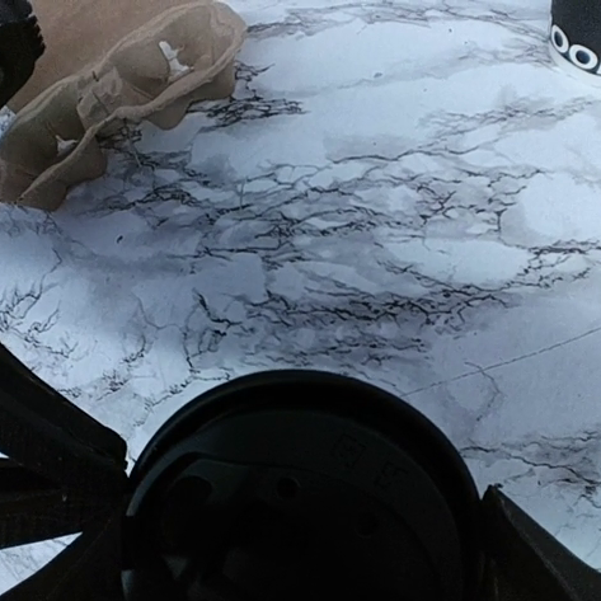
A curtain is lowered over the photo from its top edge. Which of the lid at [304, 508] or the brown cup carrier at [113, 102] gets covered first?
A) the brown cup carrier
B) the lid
A

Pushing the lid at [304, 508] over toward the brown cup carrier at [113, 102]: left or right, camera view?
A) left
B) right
A

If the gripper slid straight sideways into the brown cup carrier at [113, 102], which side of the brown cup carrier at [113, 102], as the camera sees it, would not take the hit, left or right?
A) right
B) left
B

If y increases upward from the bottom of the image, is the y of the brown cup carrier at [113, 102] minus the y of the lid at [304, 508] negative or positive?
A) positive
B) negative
A

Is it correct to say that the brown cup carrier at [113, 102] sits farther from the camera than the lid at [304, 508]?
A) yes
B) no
A

